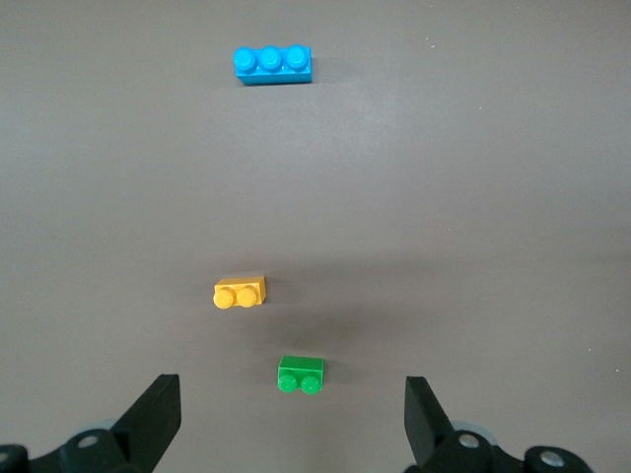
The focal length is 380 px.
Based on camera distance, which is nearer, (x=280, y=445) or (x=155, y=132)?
(x=155, y=132)

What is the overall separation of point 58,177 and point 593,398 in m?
0.850

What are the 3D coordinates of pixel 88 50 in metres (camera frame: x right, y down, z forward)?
(-0.310, -0.256, 0.510)

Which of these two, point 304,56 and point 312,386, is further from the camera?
point 312,386

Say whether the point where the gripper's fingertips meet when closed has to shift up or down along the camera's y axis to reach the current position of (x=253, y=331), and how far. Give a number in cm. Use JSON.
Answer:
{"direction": "down", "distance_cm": 7.4}

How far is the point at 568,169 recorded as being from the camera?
513 mm

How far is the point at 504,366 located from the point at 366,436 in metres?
0.236

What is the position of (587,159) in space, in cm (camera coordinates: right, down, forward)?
(36.2, -11.0, 51.0)

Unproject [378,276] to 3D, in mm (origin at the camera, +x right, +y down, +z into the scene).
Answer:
(85, 51, 550)

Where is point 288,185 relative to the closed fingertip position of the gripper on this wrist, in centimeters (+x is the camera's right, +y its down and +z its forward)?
(-3.2, -13.9, 36.8)

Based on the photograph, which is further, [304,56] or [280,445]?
[280,445]

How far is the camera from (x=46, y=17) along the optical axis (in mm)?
505

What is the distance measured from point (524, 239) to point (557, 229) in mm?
47

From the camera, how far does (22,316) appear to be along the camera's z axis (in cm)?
58.1

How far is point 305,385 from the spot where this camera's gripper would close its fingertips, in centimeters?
39.2

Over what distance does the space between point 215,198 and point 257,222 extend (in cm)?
6.8

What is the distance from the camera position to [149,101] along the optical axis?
0.519 metres

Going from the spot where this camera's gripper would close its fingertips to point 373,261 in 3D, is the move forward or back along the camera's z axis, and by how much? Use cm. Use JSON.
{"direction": "forward", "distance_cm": 38.2}

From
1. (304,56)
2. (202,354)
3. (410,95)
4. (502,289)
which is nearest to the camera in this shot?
(304,56)

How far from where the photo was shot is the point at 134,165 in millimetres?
535

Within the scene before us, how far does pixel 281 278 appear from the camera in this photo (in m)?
0.556

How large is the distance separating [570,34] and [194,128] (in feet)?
1.660

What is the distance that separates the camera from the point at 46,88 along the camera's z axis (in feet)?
1.708

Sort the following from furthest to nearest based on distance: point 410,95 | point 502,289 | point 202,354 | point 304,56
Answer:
1. point 202,354
2. point 502,289
3. point 410,95
4. point 304,56

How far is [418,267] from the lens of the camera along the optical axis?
545mm

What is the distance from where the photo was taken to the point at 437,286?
548 mm

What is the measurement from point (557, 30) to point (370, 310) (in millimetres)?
444
